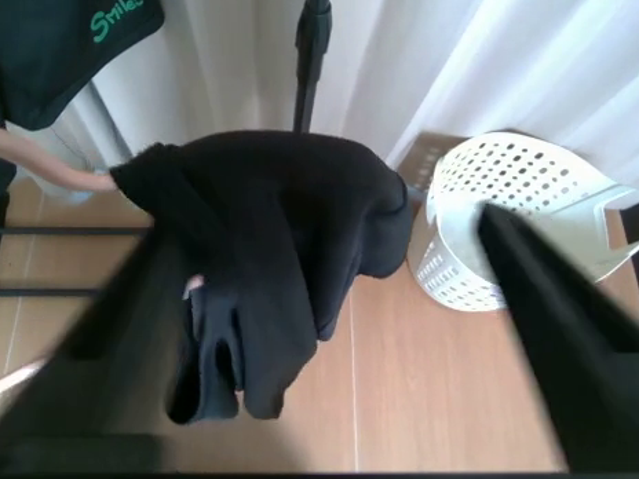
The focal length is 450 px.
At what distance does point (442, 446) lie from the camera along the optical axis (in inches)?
44.26

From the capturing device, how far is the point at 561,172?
3.568 feet

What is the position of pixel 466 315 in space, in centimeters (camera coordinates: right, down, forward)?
(40.8, 21.4, 125.4)

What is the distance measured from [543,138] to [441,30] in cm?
48.6

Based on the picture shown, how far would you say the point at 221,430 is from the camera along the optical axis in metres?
1.069

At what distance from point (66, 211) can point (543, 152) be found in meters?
1.270

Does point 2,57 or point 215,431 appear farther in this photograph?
point 215,431

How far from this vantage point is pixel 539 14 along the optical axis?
2.200 feet

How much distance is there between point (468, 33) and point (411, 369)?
82.4 cm

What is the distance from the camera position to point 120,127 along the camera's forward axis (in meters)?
0.916

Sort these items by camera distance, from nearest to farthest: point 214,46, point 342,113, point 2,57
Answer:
point 2,57 < point 214,46 < point 342,113

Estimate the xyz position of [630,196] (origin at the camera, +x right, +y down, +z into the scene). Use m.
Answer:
(0.891, -0.125, 1.290)

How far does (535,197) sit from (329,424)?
79.1 cm

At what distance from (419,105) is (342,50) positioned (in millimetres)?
211

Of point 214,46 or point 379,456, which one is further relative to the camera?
point 379,456

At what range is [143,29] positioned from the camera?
0.627 meters

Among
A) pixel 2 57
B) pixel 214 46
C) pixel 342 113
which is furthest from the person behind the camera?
pixel 342 113

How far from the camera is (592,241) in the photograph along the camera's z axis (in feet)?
3.359

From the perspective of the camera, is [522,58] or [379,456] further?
[379,456]

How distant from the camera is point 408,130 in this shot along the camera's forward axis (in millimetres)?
987

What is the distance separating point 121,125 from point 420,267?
756 mm

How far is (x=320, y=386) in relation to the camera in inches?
44.76

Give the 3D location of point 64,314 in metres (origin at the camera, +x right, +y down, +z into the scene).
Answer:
(-0.664, 0.195, 1.119)
